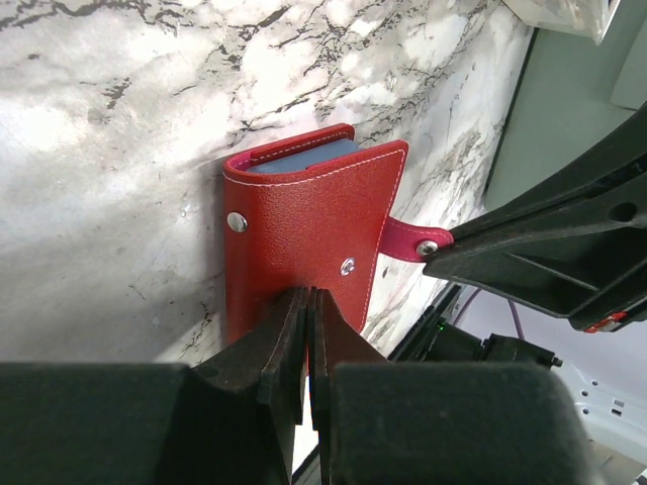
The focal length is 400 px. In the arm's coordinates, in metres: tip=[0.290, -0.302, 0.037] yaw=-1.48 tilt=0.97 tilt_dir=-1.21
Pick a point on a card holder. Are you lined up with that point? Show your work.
Card holder: pixel (313, 226)
Going straight down, the gripper lands at: (262, 274)
Offset right in the image ≈ 0.006 m
Offset up in the image ≈ 0.030 m
Image right, in the arm's axes = (cos(yaw), sin(yaw)) = (cos(-1.48), sin(-1.48)) = (0.091, -0.996)
Image up, in the arm's axes = (-sin(yaw), cos(yaw)) = (0.996, 0.091)
Move = offset right * image right + offset up * image up = 0.006 * (0.091, -0.996) + 0.030 * (0.996, 0.091) = (0.030, -0.003) m
Goal = tip + move = (0.290, -0.302) + (0.030, -0.003) = (0.320, -0.305) m
Length of the move = sqrt(0.030^2 + (-0.003)^2) = 0.030 m
Lined up (within 0.02 m)? 0.030 >= 0.02, so no
